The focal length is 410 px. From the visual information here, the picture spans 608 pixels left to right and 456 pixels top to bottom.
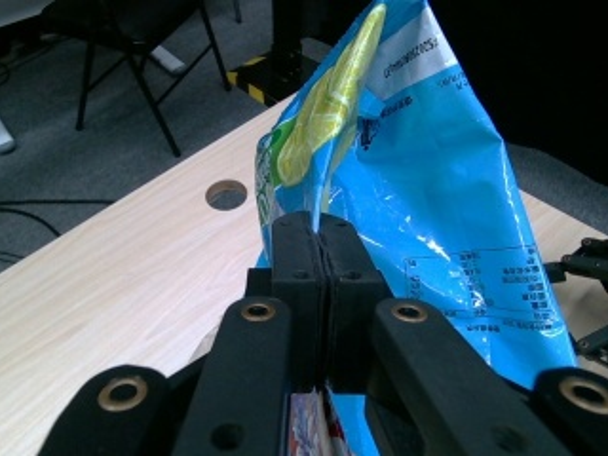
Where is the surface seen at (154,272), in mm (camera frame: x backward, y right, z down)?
(-414, -154, 46)

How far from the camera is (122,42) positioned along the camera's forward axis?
44.61 inches

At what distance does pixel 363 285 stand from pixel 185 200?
42.6 centimetres

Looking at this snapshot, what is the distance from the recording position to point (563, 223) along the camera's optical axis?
0.468 meters

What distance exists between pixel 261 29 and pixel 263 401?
7.358ft

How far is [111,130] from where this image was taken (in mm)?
1510

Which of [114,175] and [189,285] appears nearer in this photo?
[189,285]

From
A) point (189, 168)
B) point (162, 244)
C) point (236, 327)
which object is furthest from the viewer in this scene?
point (189, 168)

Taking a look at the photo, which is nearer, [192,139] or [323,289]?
[323,289]

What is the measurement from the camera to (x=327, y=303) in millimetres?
84

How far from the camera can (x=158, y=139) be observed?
1.479m

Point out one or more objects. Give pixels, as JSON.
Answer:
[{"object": "blue snack bag", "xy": [432, 208]}]

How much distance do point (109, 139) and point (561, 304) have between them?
149.4 centimetres

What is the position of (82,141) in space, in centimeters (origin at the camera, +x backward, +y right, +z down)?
(-146.8, -82.0, -32.0)

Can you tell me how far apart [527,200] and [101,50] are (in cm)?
199.6

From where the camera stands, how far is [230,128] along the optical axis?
153.1 cm

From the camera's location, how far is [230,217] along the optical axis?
462mm

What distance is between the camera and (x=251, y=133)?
551 mm
